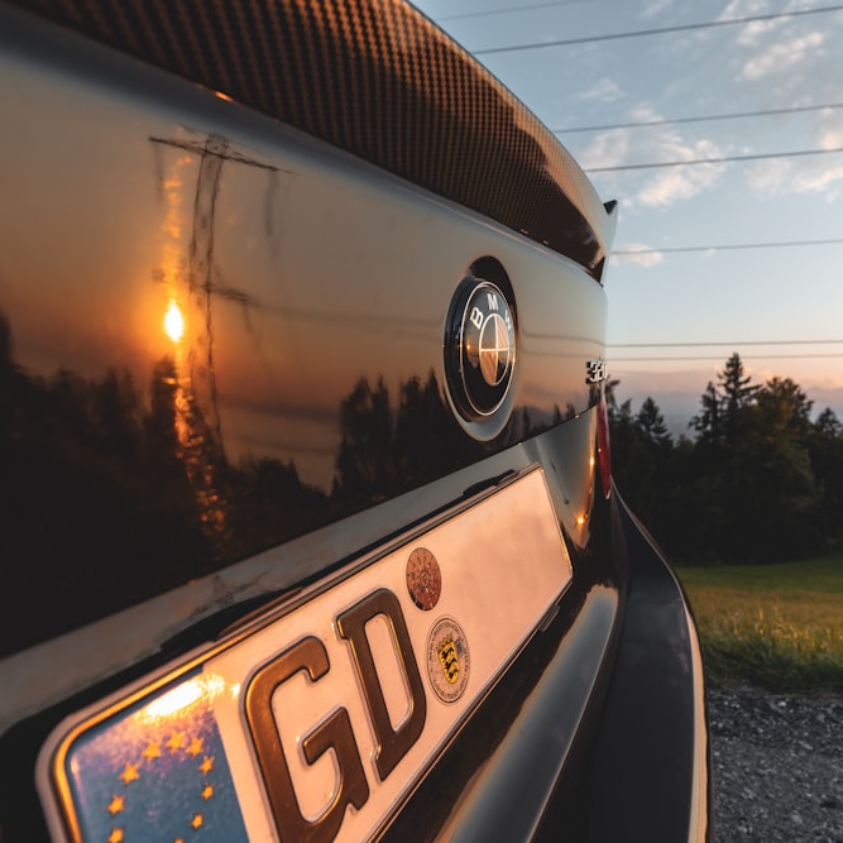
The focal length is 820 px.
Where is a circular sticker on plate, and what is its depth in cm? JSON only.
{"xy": [448, 660], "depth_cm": 42.2}
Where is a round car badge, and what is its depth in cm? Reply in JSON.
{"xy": [480, 350], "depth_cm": 45.6}
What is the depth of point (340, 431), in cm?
36.2
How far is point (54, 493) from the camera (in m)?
0.258
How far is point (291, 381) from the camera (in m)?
0.329
